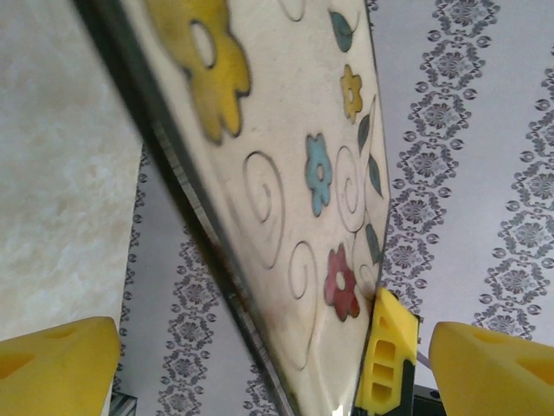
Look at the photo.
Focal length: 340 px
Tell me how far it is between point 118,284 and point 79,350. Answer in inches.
About 14.7 inches.
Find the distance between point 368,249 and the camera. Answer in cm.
About 20.7 centimeters from the camera.
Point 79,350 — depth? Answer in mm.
Looks like 76 millimeters.
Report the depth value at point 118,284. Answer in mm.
Close to 415 millimeters.
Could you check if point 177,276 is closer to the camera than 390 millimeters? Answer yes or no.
No
